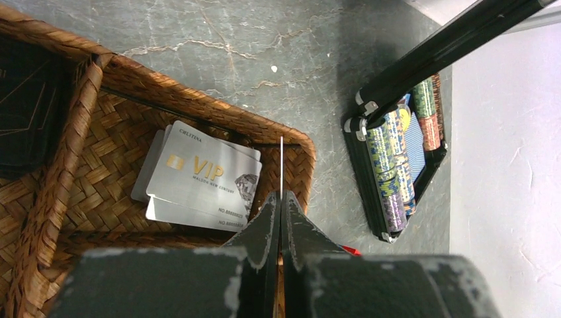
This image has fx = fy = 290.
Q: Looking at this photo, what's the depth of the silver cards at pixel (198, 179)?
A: Approx. 0.208 m
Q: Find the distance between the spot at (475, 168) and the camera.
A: Approx. 0.750 m
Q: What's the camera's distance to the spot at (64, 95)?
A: Approx. 0.150 m
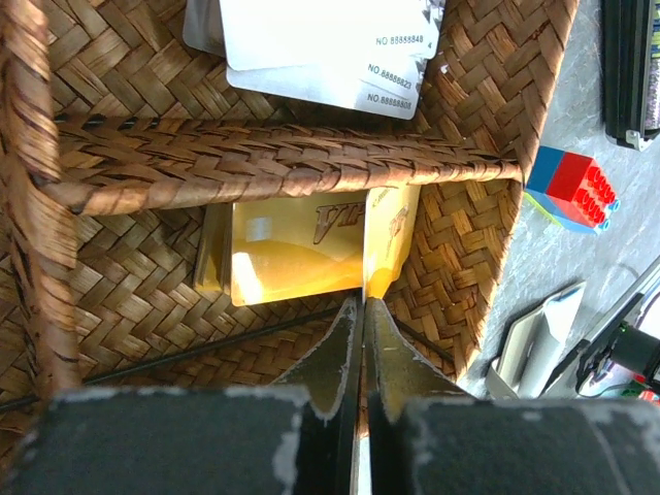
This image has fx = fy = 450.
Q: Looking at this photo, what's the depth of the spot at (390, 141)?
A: Approx. 0.172 m
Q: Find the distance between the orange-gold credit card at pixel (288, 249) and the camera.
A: Approx. 0.171 m
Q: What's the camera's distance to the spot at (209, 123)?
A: Approx. 0.159 m
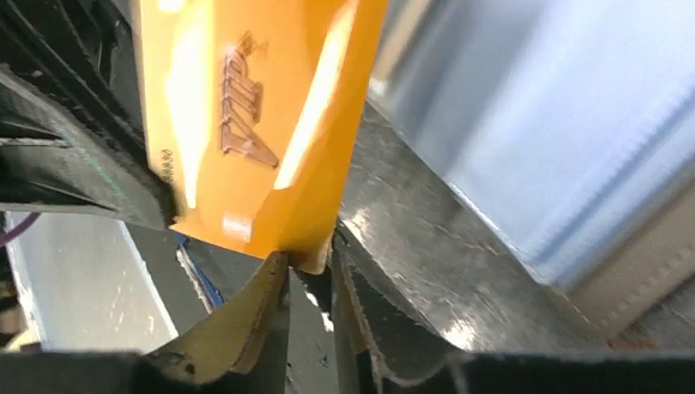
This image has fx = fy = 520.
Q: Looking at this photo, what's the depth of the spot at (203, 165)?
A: Approx. 0.132 m
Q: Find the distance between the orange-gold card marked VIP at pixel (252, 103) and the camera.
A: Approx. 0.117 m
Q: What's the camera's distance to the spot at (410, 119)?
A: Approx. 0.152 m
